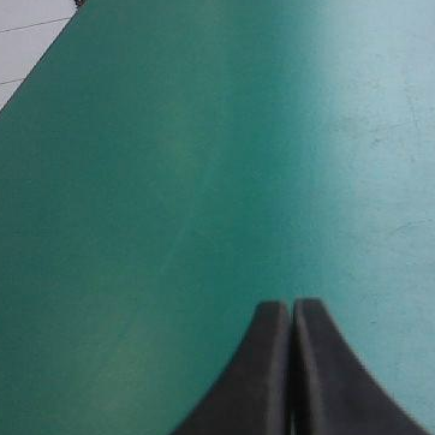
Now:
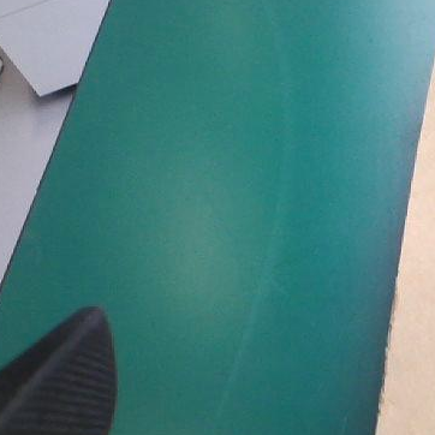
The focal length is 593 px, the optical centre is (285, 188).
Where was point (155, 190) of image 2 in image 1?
[87, 153]
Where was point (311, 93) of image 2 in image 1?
[246, 88]
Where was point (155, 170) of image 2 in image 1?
[89, 138]
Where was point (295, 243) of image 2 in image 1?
[219, 192]
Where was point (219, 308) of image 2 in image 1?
[137, 241]
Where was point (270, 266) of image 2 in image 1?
[193, 209]
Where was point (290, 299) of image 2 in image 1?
[209, 234]
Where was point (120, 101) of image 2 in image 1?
[64, 89]
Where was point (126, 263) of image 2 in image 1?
[47, 207]
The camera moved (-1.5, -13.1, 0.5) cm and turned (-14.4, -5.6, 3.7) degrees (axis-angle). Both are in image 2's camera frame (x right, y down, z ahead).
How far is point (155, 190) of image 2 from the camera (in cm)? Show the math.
In image 1: (87, 153)
Lens distortion: small
With the camera's turn undone = (87, 153) rotated by (14.4, 5.6, -3.7) degrees = (136, 13)
Disparity in y = 13 − 190 = -177 px
Pixels from centre = 13 − 188 = -175 px
Depth = (focal length × move down − pixels from centre × move ahead) ÷ disparity = (593 × (-13.1) − (-175) × 0.5) ÷ (-177) = (-7768.3 − (-87.5)) ÷ (-177) = -7680.8 ÷ (-177) = 43.4 cm
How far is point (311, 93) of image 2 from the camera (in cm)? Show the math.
In image 1: (246, 88)
Lens distortion: small
With the camera's turn undone = (246, 88) rotated by (14.4, 5.6, -3.7) degrees = (292, -74)
Disparity in y = -74 − 93 = -167 px
Pixels from centre = -74 − 188 = -262 px
Depth = (focal length × move down − pixels from centre × move ahead) ÷ disparity = (593 × (-13.1) − (-262) × 0.5) ÷ (-167) = (-7768.3 − (-131)) ÷ (-167) = -7637.3 ÷ (-167) = 45.7 cm
